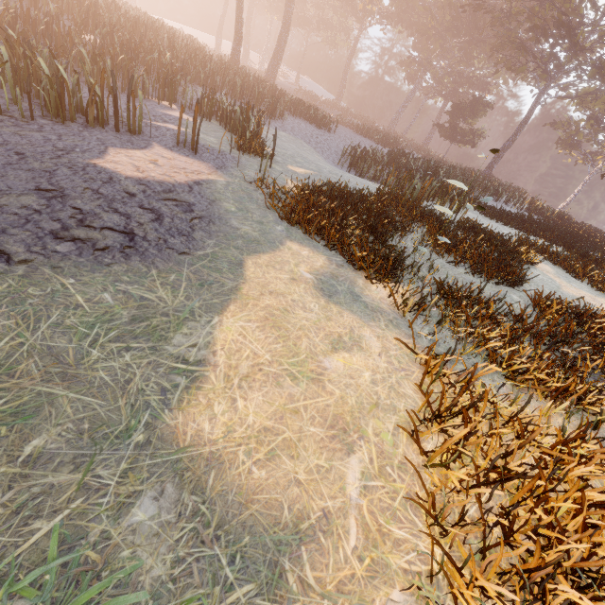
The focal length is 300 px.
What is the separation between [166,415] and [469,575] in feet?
7.55

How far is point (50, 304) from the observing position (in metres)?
2.63

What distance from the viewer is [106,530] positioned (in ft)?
5.23

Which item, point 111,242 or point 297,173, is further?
point 297,173

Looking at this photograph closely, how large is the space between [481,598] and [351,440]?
1150mm

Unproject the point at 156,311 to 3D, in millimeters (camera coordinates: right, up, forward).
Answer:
(-1429, -88, 2959)

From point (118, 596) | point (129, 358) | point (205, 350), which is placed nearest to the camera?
point (118, 596)

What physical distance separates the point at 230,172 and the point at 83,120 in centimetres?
350

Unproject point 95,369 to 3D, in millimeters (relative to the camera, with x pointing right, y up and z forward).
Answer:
(-1569, -504, 2287)

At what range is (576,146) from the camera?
122 feet

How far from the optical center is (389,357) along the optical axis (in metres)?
3.62

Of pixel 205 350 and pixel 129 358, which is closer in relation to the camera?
pixel 129 358

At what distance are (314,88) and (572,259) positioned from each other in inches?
3023

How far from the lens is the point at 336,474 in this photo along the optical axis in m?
2.24

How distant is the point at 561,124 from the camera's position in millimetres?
37812

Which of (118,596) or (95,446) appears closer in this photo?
(118,596)

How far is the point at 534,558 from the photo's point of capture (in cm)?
189

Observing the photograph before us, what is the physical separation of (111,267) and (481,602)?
407 centimetres

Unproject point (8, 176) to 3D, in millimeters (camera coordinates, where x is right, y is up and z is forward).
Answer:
(-3958, 1696, 4066)

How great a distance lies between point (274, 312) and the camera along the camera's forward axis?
140 inches

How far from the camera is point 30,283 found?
2748 millimetres

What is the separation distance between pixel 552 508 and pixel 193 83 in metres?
21.7

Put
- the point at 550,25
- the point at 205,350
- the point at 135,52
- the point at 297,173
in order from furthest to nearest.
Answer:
the point at 550,25
the point at 135,52
the point at 297,173
the point at 205,350
